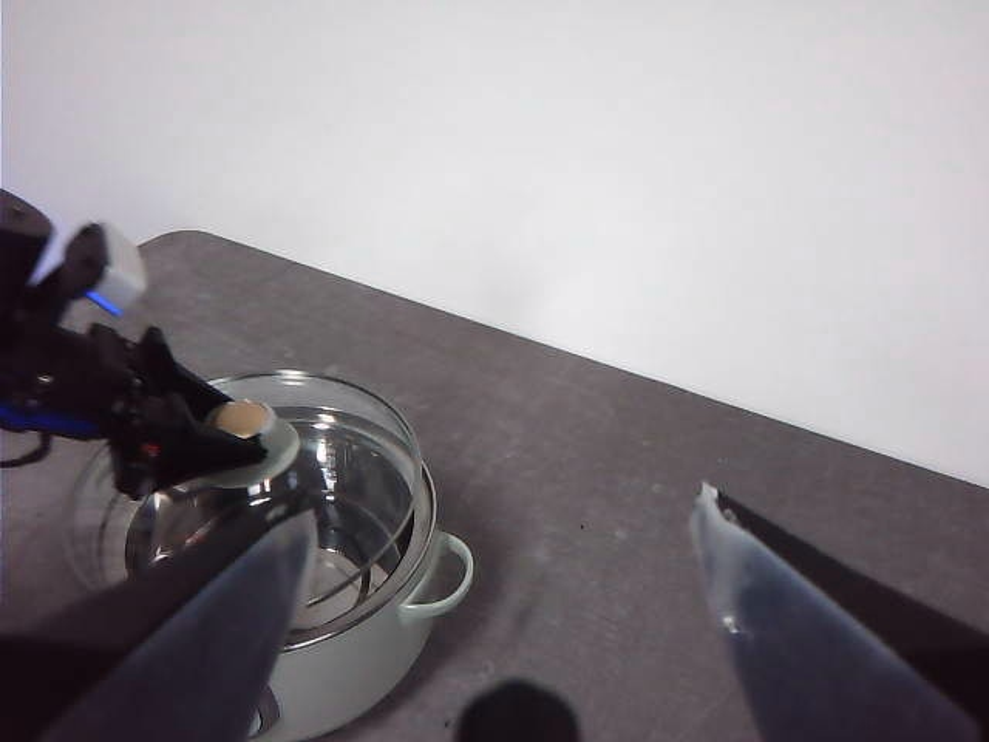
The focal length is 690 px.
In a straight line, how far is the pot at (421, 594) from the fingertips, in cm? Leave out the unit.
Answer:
38.8
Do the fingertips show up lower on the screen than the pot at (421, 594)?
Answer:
no
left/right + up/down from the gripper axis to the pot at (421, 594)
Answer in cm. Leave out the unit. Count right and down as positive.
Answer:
(-6.0, 25.4)
